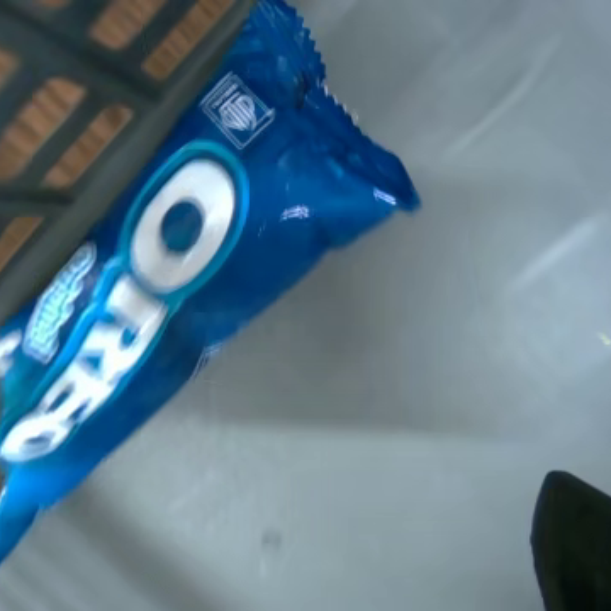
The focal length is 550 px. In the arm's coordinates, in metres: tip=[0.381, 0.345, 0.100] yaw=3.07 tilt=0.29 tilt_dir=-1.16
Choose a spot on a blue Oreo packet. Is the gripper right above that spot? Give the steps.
Blue Oreo packet: at (267, 185)
Spot straight below the gripper: (283, 370)
Offset right in the picture ≈ -0.002 m
Offset up in the picture ≈ 0.055 m
Picture right, in the arm's axes = (cos(yaw), sin(yaw)) = (cos(3.07), sin(3.07)) = (-0.997, 0.072)
Picture up, in the arm's axes = (-sin(yaw), cos(yaw)) = (-0.072, -0.997)
Move = offset right × picture right + offset up × picture up = -0.002 × (-0.997, 0.072) + 0.055 × (-0.072, -0.997) = (-0.002, -0.055) m
Target = tip + move = (0.381, 0.345) + (-0.002, -0.055) = (0.379, 0.290) m
Distance to move = √((-0.002)² + (-0.055)²) = 0.055 m
Lined up (within 0.02 m)? 0.055 ≥ 0.02, so no
